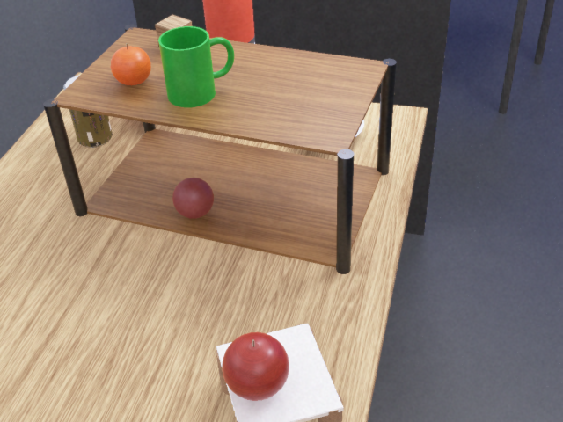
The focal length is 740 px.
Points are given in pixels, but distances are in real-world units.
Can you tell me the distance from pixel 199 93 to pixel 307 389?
1.491ft

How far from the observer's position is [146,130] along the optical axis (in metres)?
1.418

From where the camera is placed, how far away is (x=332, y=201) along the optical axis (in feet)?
4.061

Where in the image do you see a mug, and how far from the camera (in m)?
(191,65), 1.042 m

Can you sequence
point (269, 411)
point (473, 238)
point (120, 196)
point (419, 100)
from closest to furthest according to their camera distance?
point (269, 411) < point (120, 196) < point (419, 100) < point (473, 238)

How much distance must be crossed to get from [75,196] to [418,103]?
94.5 centimetres

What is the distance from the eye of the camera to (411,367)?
1.757m

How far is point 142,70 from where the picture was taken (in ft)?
3.641

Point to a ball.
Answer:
[193,198]

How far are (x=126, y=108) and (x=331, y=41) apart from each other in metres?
0.815

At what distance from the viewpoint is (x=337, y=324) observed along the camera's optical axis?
1043mm

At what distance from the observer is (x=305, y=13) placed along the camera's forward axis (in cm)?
175.1

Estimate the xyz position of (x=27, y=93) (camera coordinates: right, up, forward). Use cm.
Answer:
(-94.8, 43.9, 277.5)

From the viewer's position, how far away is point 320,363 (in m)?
0.905

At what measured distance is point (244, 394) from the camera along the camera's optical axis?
2.740 feet

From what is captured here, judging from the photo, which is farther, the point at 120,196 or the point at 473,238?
the point at 473,238

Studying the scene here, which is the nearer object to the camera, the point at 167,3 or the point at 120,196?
the point at 120,196

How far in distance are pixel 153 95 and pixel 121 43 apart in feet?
0.602

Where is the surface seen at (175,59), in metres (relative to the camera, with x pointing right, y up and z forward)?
(-0.148, 0.211, 1.035)
